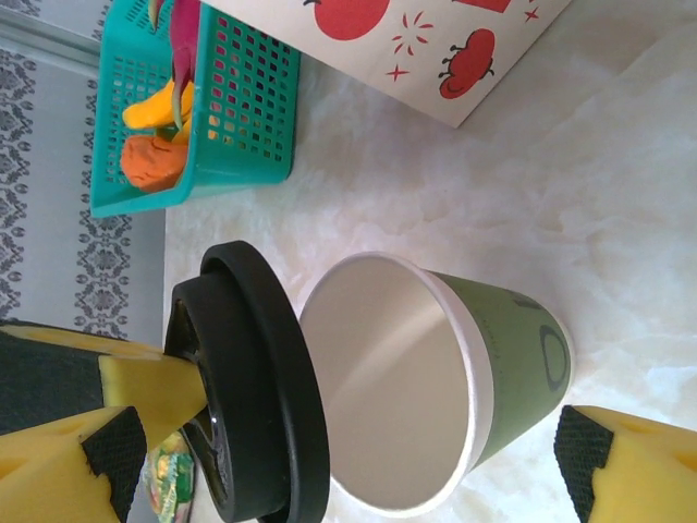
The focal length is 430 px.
From the camera's view, would pushing the black lid at pixel (259, 446) on its right side make it slide toward the small green paper cup at pixel (429, 387)?

No.

Which way would a fan aimed from the small green paper cup at pixel (429, 387) at the black lid at pixel (259, 446) push the air, left or right as seen by the camera?

Left.

If they were exactly equal in size, which would fill less of the frame: the black lid at pixel (259, 446) or the small green paper cup at pixel (429, 387)?

The small green paper cup.

If the camera moved only as far as the black lid at pixel (259, 446) is away, would it still fall short of the small green paper cup at pixel (429, 387)?

Yes.

